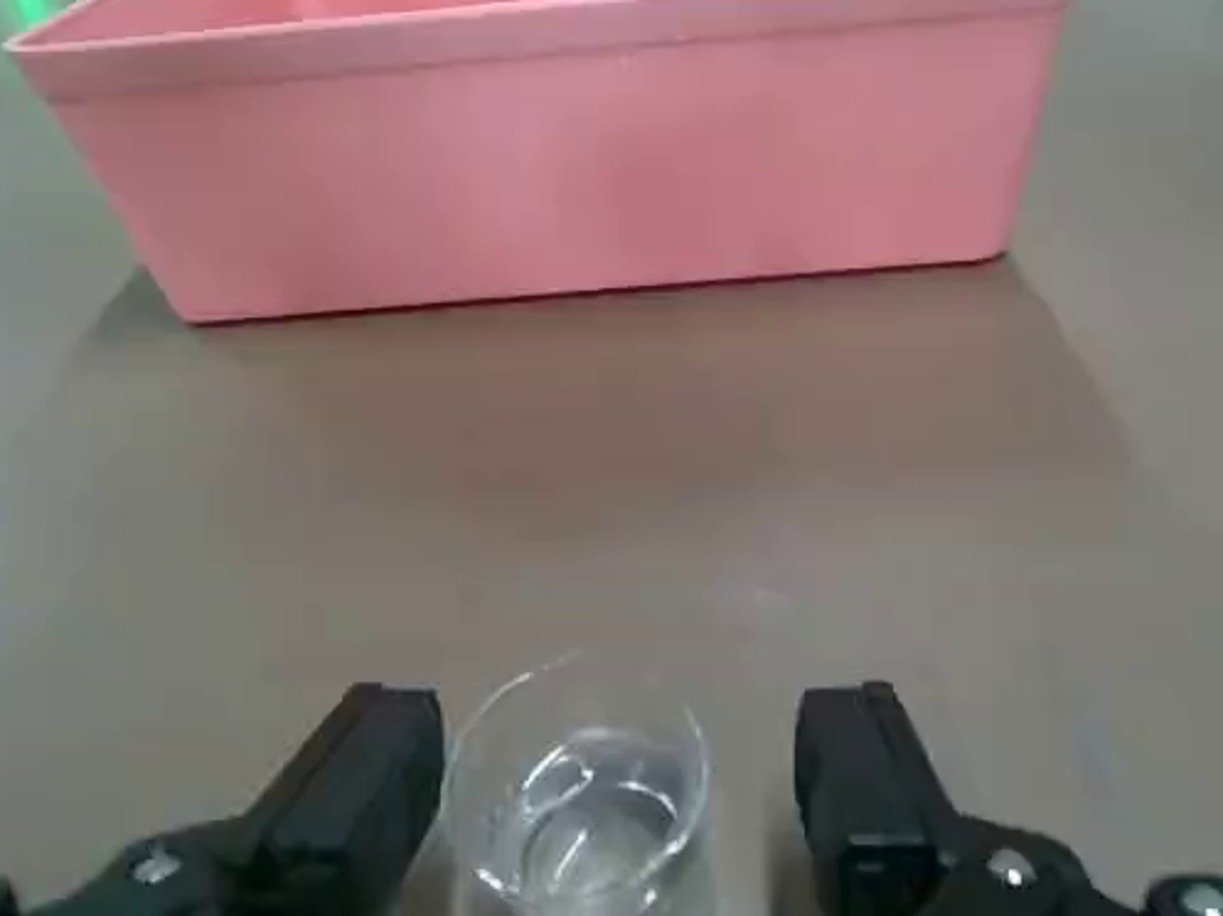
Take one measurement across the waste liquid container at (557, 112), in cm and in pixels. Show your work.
Actual size ~ 30.1 cm
Edge pixels: (61, 120), (1057, 40)
Apparent size = sqrt((1057 - 61)**2 + (120 - 40)**2) = 999 px
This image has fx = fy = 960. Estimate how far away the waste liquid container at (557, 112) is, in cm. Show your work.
Depth = focal length * actual size / apparent size = 960 * 30.1 / 999 = 28.9 cm
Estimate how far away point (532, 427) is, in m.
0.28
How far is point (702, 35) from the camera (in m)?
0.27
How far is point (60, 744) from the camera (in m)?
0.21
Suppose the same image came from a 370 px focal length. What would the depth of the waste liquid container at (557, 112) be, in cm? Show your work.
Depth = focal length * actual size / apparent size = 370 * 30.1 / 999 = 11.1 cm
